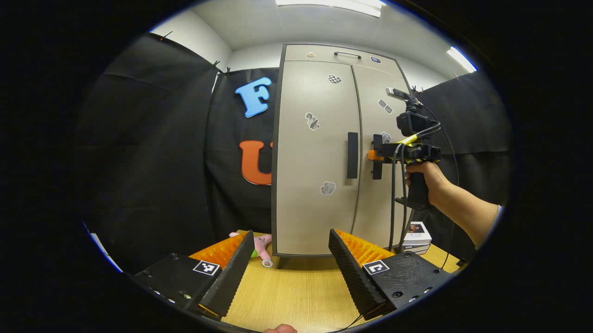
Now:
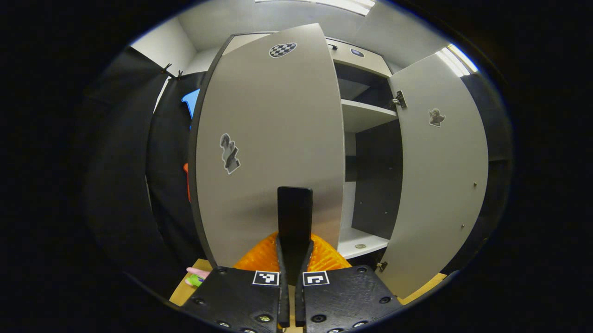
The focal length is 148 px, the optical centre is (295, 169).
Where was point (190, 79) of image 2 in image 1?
[239, 75]
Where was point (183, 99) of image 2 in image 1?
[236, 91]
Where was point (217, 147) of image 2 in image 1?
[304, 116]
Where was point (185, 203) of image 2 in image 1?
[240, 174]
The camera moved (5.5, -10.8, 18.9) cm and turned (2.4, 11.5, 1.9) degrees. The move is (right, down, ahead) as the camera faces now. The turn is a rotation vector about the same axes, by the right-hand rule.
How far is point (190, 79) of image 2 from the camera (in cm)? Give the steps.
Match in image 1: (239, 75)
Lens distortion: too large to triangulate
Depth ≈ 53.7 cm
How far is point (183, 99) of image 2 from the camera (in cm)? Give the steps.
Match in image 1: (236, 91)
Lens distortion: too large to triangulate
Depth ≈ 52.6 cm
